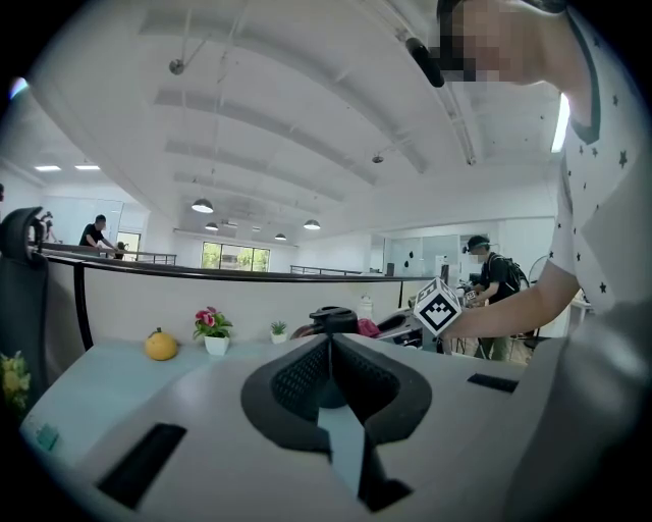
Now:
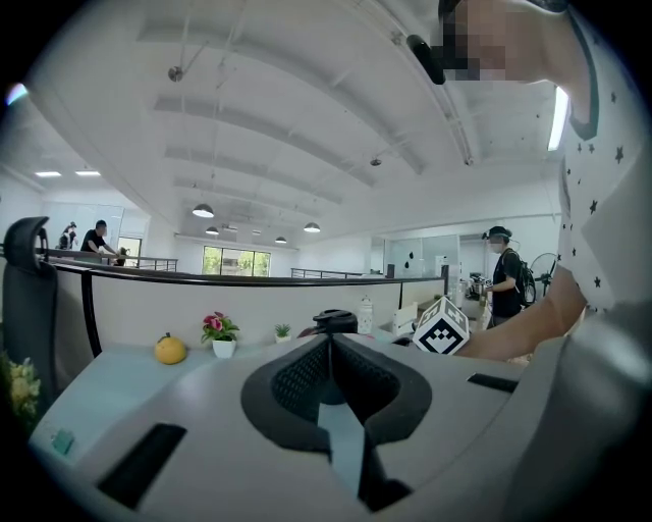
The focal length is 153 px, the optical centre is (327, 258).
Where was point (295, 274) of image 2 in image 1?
[294, 271]
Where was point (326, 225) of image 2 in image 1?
[326, 223]
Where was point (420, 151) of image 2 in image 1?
[422, 149]
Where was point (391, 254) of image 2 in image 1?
[391, 253]
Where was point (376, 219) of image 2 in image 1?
[377, 218]
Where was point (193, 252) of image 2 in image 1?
[192, 247]
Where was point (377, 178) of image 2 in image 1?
[379, 176]
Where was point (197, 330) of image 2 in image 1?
[189, 326]
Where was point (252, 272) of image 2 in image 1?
[251, 269]
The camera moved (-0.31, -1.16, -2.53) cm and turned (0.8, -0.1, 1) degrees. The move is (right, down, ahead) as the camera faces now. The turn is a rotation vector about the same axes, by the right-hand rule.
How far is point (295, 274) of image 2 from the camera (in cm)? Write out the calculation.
Match in image 1: (294, 271)
Lens distortion: small
Corrected for the turn = (294, 271) rotated by (-0.8, 0.1, -1) degrees = (294, 274)
Shift in x = 294 - 295 = -1 px, too small to triangulate
Depth ~ 585.4 cm
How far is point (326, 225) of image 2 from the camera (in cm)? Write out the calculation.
Match in image 1: (326, 223)
Lens distortion: small
Corrected for the turn = (326, 223) rotated by (-0.8, 0.1, -1) degrees = (326, 225)
Shift in x = 326 - 326 = 0 px, too small to triangulate
Depth ~ 577.8 cm
